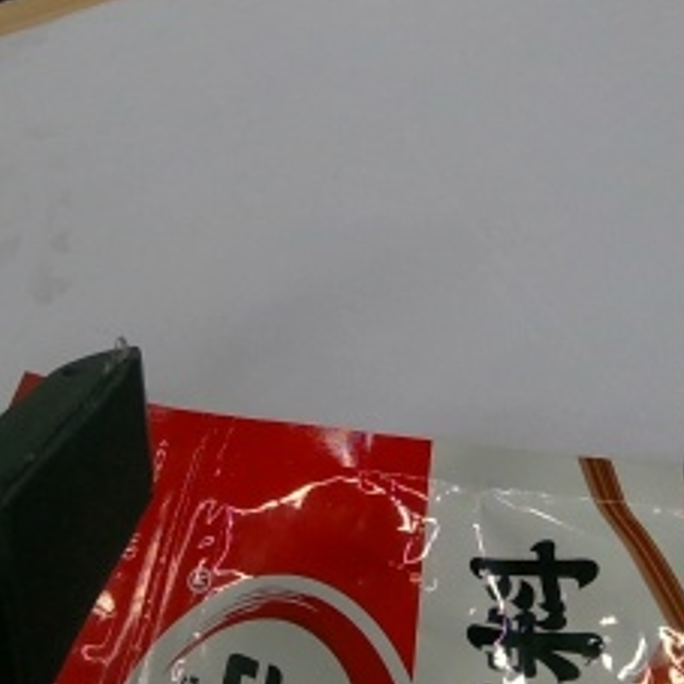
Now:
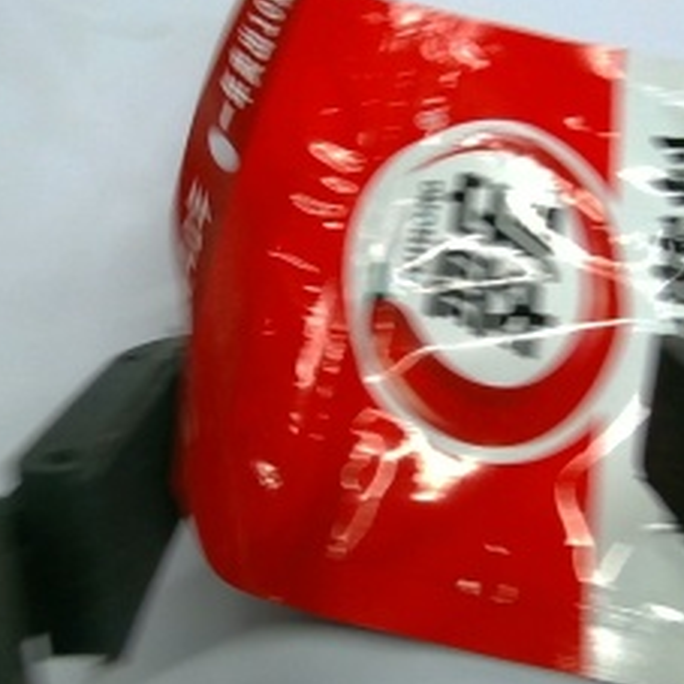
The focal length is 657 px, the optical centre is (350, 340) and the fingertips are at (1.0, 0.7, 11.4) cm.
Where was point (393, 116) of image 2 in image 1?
[150, 584]
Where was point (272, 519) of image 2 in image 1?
out of view
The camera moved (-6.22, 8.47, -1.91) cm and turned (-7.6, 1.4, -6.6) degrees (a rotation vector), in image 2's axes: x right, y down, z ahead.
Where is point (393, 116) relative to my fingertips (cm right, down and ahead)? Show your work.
In image 1: (150, 584)
Lens distortion: small
With the camera's turn undone = (150, 584) rotated by (7.6, -1.4, 6.6) degrees = (119, 466)
Parallax in y = 466 - 116 = 350 px
Pixels from centre = 466 - 340 = 126 px
Depth = (focal length * move down - pixels from centre * move ahead) / parallax = (657 * 8.47 - 126 * (-1.91)) / 350 = (5564.79 - (-240.66)) / 350 = 5805.45 / 350 = 16.6 cm
Right of the camera = (x - centre x) * depth / focal length = (393 - 350) * 16.6 / 657 = 1.1 cm
Down from the camera = (y - centre y) * depth / focal length = (116 - 340) * 16.6 / 657 = -5.7 cm
Offset = (right, down, depth) - fingertips = (1.1, -5.7, 16.6) - (1.0, 0.7, 11.4) = (0.1, -6.4, 5.2) cm
If I closed now, would that point be between the fingertips? no
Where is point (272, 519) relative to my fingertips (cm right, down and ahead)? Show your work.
In image 1: out of view, so can't triangulate
Depth by eye ~ 12.0 cm
Right of the camera = (x - centre x) * depth / focal length = (272 - 350) * 12.0 / 657 = -1.4 cm
Down from the camera = (y - centre y) * depth / focal length = (519 - 340) * 12.0 / 657 = 3.3 cm
Offset = (right, down, depth) - fingertips = (-1.4, 3.3, 12.0) - (1.0, 0.7, 11.4) = (-2.4, 2.6, 0.6) cm
If I closed now, would that point be between the fingertips? no
